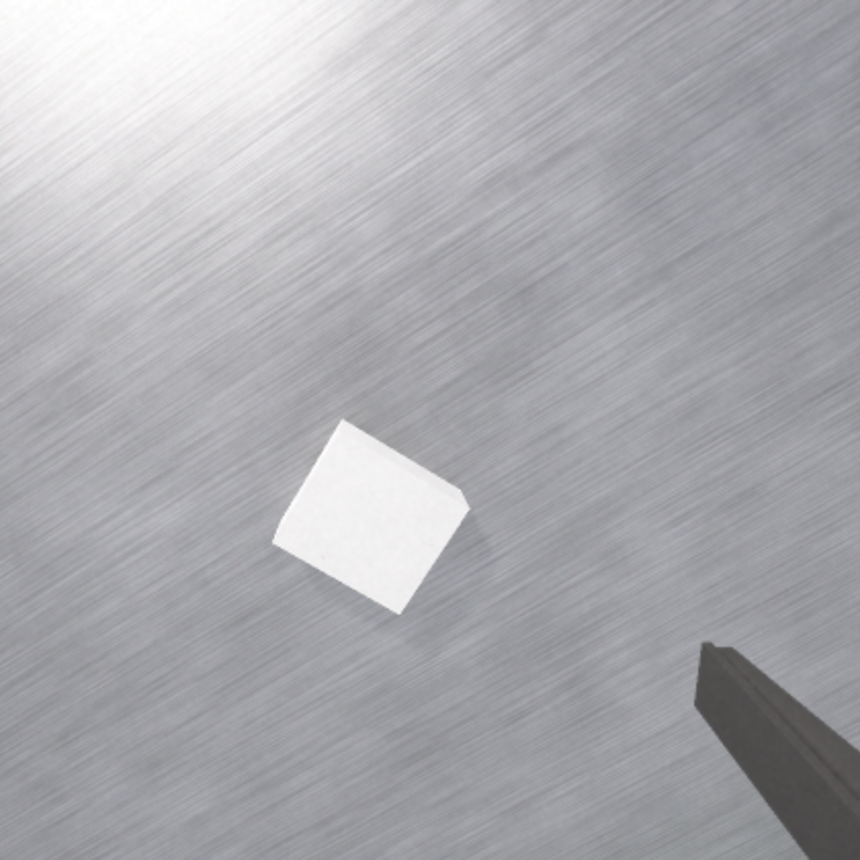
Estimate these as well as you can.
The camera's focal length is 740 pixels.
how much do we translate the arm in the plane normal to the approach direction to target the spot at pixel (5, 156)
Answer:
100 mm to the left, 87 mm up.
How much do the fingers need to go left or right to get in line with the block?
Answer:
7 mm to the right.
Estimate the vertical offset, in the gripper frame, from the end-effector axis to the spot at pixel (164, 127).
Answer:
95 mm up.
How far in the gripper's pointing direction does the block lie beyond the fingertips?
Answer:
118 mm.
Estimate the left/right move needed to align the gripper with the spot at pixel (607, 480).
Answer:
83 mm to the right.
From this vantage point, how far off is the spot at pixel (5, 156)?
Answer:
214 mm.
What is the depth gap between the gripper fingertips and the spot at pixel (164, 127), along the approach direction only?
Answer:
143 mm.
